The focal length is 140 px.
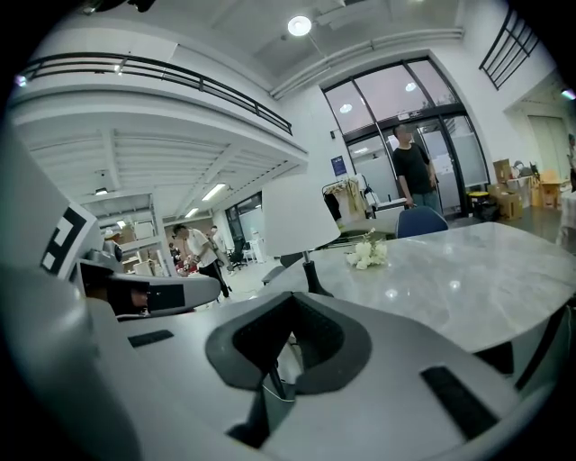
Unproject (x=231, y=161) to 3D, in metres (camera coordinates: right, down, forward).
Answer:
(-1.389, -1.505, 2.813)

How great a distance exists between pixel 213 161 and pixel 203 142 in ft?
2.41

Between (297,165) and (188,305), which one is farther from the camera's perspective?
(297,165)

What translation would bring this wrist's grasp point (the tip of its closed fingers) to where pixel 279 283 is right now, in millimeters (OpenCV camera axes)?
(-47, 186, 448)

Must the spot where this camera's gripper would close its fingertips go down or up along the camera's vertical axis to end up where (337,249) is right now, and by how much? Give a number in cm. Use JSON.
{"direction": "down", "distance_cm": 8.3}

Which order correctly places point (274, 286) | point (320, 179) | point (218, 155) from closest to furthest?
point (274, 286) → point (218, 155) → point (320, 179)

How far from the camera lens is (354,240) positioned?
2182 millimetres

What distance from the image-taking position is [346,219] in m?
3.13

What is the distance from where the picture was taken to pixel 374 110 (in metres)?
2.49

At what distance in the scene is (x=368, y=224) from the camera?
2.07 meters

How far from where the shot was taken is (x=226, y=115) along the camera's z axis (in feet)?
4.96

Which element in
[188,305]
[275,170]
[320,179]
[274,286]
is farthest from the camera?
[275,170]

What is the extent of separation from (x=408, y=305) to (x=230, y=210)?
19.172 ft

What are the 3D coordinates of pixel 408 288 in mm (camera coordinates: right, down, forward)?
(299, 159, 272)

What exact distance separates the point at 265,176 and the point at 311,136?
6.220ft

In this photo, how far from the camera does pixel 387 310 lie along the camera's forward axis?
240 mm

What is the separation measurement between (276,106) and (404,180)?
161.46 inches

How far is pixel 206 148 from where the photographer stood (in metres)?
2.09

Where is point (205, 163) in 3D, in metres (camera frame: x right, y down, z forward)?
(-1.905, -1.402, 2.552)

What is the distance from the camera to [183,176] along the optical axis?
2.61m

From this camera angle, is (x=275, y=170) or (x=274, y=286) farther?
(x=275, y=170)

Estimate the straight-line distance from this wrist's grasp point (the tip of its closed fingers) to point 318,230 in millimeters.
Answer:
203

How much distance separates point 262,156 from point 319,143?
1528 mm

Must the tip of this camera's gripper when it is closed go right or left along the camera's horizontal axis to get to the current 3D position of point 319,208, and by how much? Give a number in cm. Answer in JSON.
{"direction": "right", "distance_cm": 6.9}

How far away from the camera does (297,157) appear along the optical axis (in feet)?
10.24

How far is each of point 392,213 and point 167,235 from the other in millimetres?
6981
